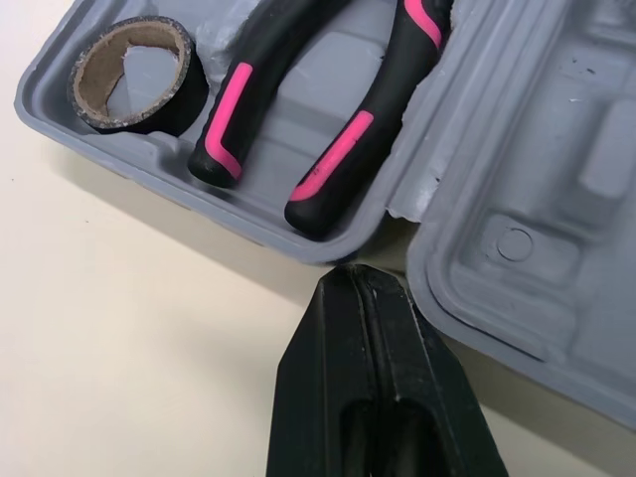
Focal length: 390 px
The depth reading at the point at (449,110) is 9.0 centimetres.
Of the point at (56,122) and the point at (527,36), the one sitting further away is the point at (56,122).
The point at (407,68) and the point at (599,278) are 6.6 centimetres apart.
